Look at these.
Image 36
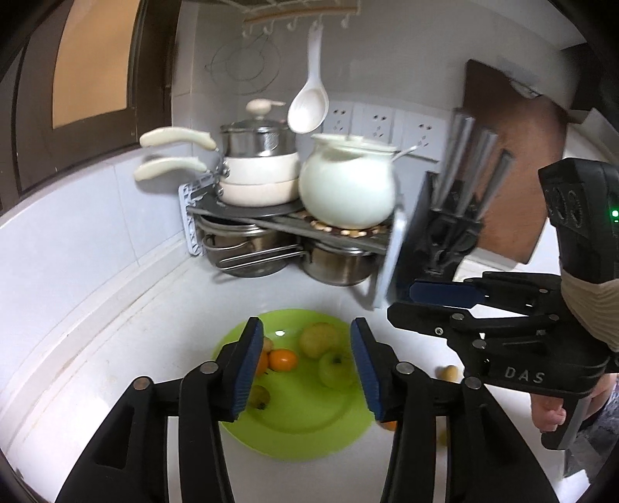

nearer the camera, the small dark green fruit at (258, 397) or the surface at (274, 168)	the small dark green fruit at (258, 397)
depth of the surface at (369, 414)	22.3 centimeters
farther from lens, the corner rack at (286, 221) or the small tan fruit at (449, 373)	the corner rack
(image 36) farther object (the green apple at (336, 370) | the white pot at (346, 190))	the white pot
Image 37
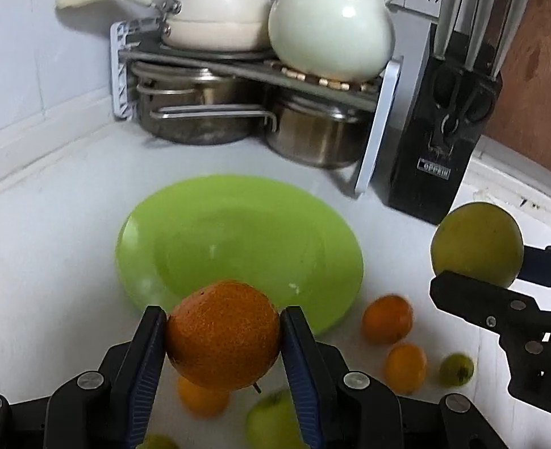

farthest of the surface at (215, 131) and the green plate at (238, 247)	the surface at (215, 131)
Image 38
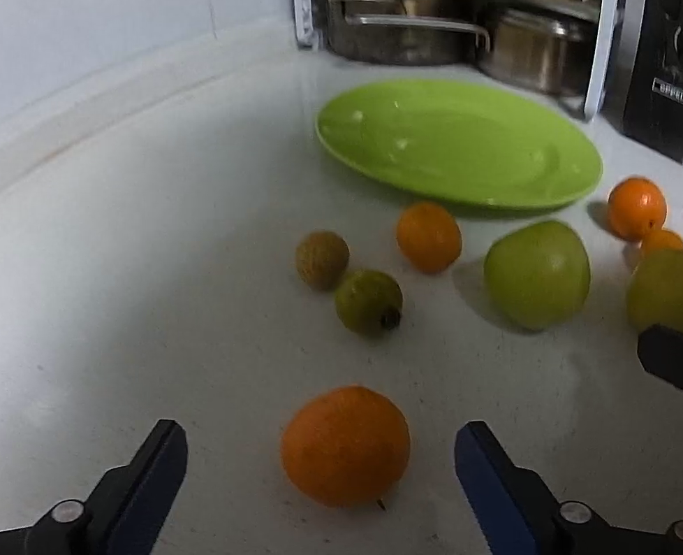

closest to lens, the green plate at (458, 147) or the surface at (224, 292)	the surface at (224, 292)
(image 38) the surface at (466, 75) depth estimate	46.7 centimeters
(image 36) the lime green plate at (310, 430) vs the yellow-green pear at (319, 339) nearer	the lime green plate
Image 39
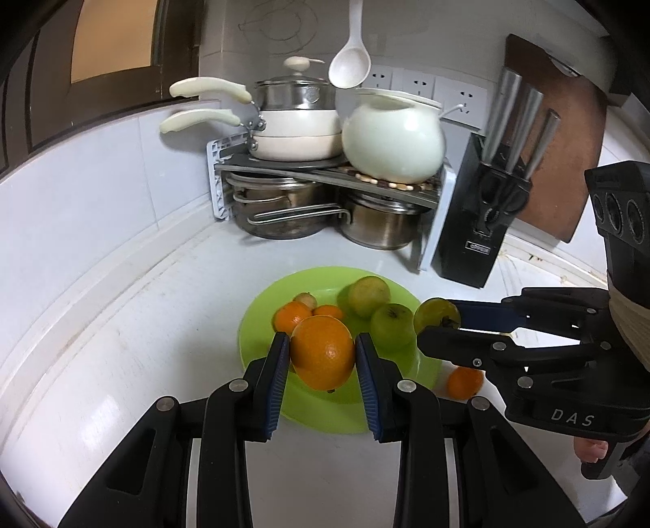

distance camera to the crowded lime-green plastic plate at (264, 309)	28.0 centimeters
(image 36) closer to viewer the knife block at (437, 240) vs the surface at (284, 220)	the knife block at (437, 240)
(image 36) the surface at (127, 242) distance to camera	33.3 centimeters
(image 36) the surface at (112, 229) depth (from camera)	29.4 centimeters
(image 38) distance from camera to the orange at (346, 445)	11.6 centimeters
